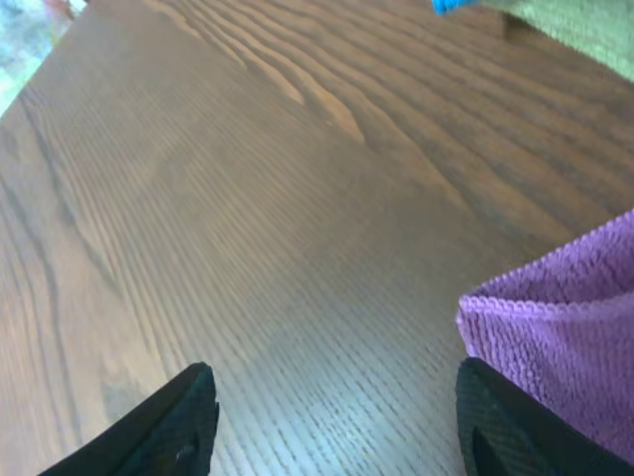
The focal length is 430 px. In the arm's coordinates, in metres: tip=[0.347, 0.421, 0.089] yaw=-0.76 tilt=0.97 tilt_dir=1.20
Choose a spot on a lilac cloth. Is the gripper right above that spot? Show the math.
Lilac cloth: pixel (612, 325)
Where the gripper would land: (444, 414)
Offset right in the image ≈ 0.061 m
Offset up in the image ≈ 0.022 m
Image right, in the arm's axes = (cos(yaw), sin(yaw)) = (cos(-0.76), sin(-0.76)) = (0.725, -0.689)
Image up, in the arm's axes = (-sin(yaw), cos(yaw)) = (0.689, 0.725)
Move = offset right × image right + offset up × image up = 0.061 × (0.725, -0.689) + 0.022 × (0.689, 0.725) = (0.059, -0.026) m
Target = tip + move = (0.347, 0.421) + (0.059, -0.026) = (0.406, 0.395) m
Distance to move = √(0.059² + (-0.026)²) = 0.064 m
Lined up (within 0.02 m)? 0.064 ≥ 0.02, so no
